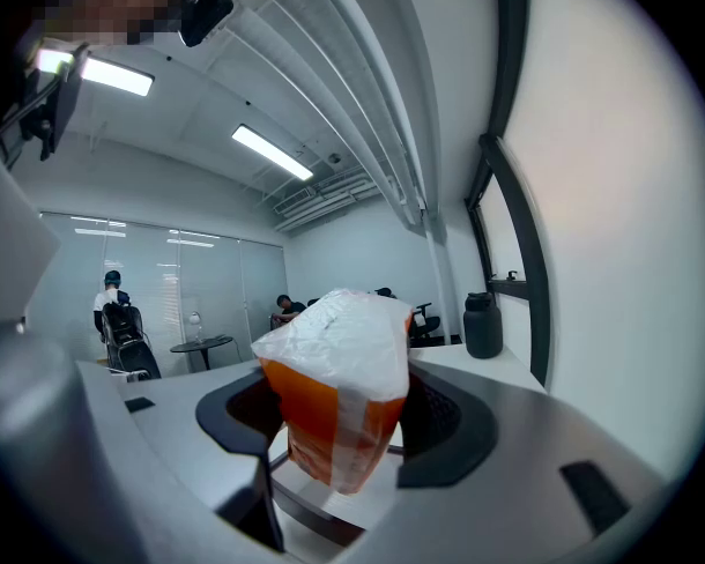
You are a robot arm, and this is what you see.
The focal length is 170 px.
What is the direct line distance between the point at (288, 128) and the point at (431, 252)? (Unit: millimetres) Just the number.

2534

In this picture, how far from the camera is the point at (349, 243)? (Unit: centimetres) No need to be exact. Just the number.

334

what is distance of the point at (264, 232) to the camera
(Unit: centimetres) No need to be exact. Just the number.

340

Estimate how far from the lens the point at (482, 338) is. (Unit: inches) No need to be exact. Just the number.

20

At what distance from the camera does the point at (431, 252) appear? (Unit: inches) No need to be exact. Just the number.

91

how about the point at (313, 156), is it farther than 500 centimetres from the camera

No

